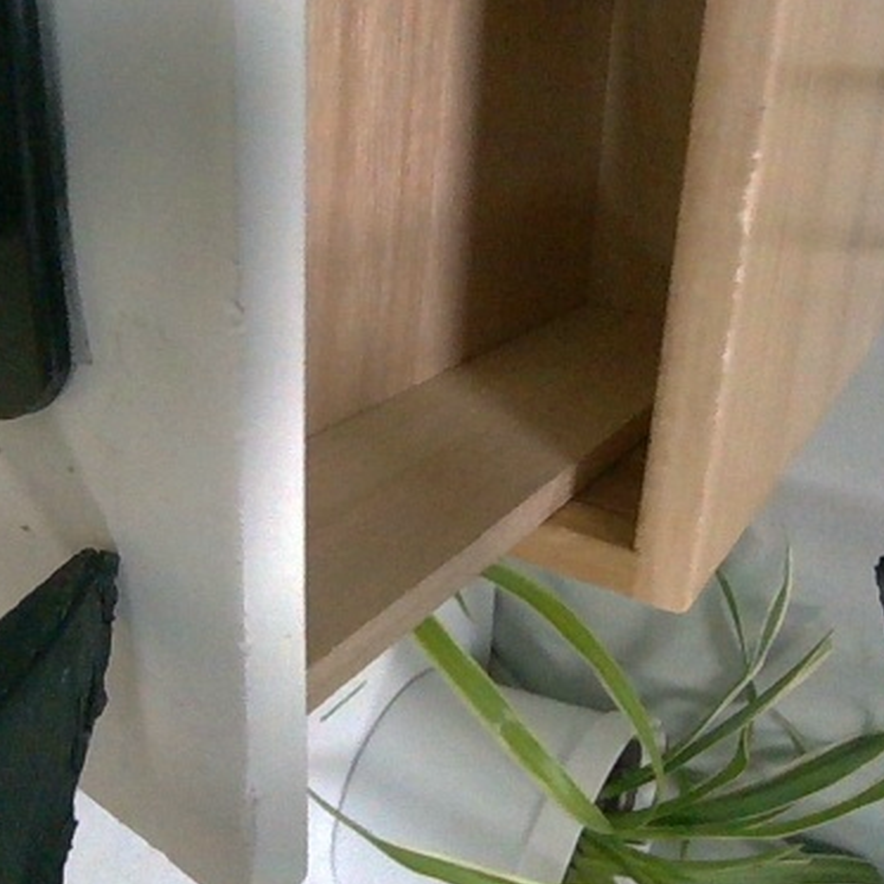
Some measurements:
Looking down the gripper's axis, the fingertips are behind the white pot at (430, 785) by 227 mm.
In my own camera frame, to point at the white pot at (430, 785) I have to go down.
